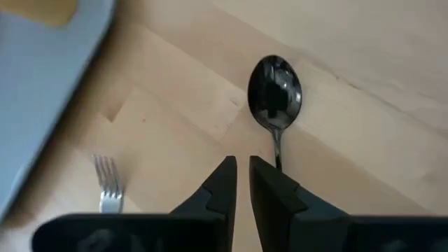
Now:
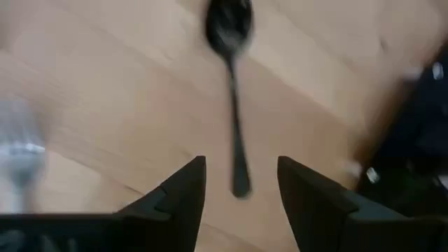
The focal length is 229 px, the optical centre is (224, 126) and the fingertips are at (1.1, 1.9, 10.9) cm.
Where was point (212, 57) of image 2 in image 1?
[259, 129]
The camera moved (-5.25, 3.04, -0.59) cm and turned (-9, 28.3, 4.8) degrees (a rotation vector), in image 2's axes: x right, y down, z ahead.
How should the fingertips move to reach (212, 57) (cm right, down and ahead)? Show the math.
Match in image 1: (259, 129)
Lens distortion: small
Without the rotation = (259, 129) rotated by (9, -28.3, -4.8) degrees = (141, 93)
Parallax in x = 141 - 212 = -71 px
Pixels from centre = 141 - 224 = -83 px
Depth = (focal length * move right - pixels from centre * move ahead) / parallax = (229 * (-5.25) - (-83) * (-0.59)) / (-71) = (-1202.25 - 48.97) / (-71) = -1251.22 / (-71) = 17.6 cm
Right of the camera = (x - centre x) * depth / focal length = (212 - 224) * 17.6 / 229 = -0.9 cm
Down from the camera = (y - centre y) * depth / focal length = (57 - 126) * 17.6 / 229 = -5.3 cm
Offset = (right, down, depth) - fingertips = (-0.9, -5.3, 17.6) - (1.1, 1.9, 10.9) = (-2.0, -7.2, 6.7) cm
If I closed now, would that point be between the fingertips? no
